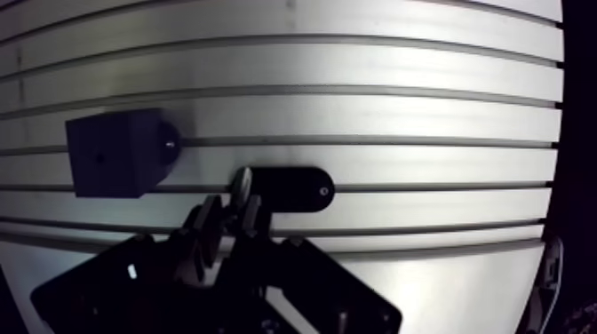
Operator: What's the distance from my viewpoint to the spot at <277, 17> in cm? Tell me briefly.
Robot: Roughly 30.2 centimeters from the viewpoint.
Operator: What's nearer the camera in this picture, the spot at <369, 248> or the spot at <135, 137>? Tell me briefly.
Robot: Going with the spot at <135, 137>.
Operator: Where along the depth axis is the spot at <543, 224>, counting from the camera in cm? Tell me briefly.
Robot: The depth is 35.8 centimeters.
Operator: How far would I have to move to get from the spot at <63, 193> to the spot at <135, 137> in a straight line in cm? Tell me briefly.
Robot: The distance is about 18.1 centimeters.
